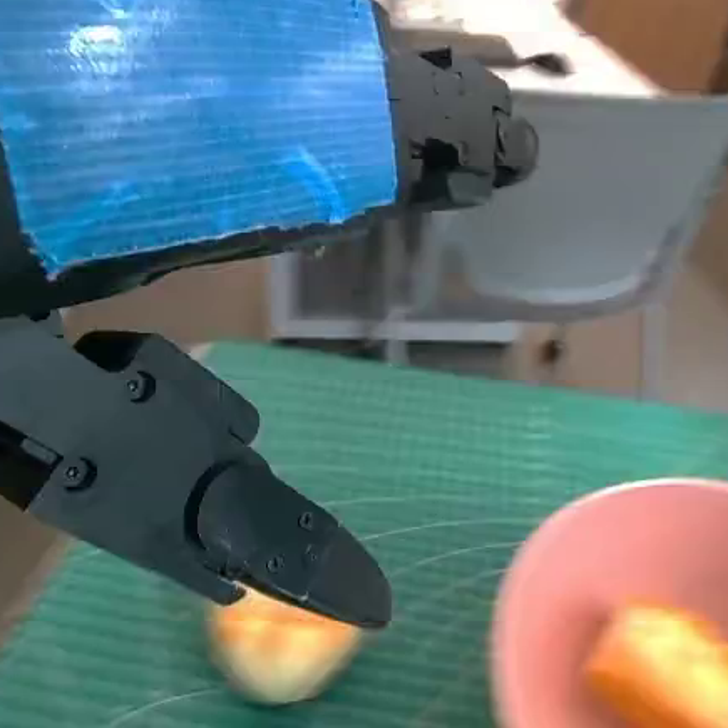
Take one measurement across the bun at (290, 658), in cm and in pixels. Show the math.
True span ≈ 6.0 cm
Opposite edges: (209, 629), (335, 675)
Apparent span = √((335 − 209)² + (675 − 629)²) = 134 px
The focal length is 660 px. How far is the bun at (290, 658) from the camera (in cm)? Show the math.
Distance from the camera = focal length × true span ÷ apparent span = 660 × 6.0 ÷ 134 = 29.6 cm
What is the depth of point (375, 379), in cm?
50.6
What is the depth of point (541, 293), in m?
1.158
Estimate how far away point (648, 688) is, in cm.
25.8
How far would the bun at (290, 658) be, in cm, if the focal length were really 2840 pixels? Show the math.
Distance from the camera = focal length × true span ÷ apparent span = 2840 × 6.0 ÷ 134 = 127.2 cm
